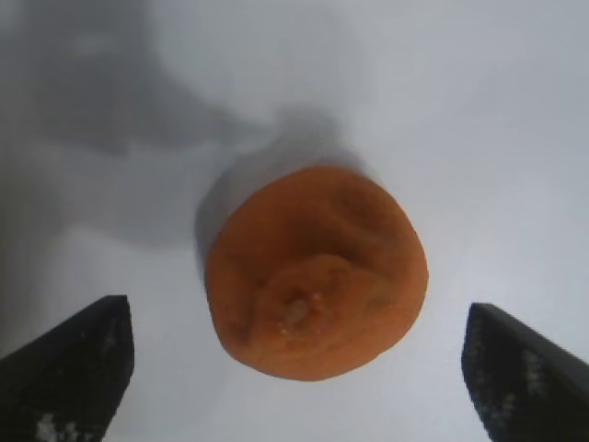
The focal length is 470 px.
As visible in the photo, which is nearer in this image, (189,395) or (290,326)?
(290,326)

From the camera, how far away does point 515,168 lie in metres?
0.190

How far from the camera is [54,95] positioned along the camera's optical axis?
0.190 metres

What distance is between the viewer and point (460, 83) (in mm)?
184

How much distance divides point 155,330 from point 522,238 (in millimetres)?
156

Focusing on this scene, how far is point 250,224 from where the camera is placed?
165 mm

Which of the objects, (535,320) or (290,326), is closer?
(290,326)

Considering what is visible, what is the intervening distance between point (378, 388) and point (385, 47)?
14.2cm

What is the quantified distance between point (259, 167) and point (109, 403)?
105 millimetres

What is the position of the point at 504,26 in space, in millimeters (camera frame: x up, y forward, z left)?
(66, 181, -78)

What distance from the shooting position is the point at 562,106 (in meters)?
0.186

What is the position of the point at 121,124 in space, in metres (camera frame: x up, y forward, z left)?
(0.032, 0.192, 0.069)

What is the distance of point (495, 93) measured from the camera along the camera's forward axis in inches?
7.28

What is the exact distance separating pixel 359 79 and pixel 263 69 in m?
0.037

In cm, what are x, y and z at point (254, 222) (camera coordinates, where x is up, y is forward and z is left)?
(-0.6, 16.5, 1.4)

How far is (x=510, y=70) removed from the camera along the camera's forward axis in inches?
7.22

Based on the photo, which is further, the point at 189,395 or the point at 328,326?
the point at 189,395

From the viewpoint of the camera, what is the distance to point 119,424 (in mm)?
212

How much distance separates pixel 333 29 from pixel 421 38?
0.108ft

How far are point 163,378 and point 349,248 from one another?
11.0 centimetres

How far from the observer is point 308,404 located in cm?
21.2
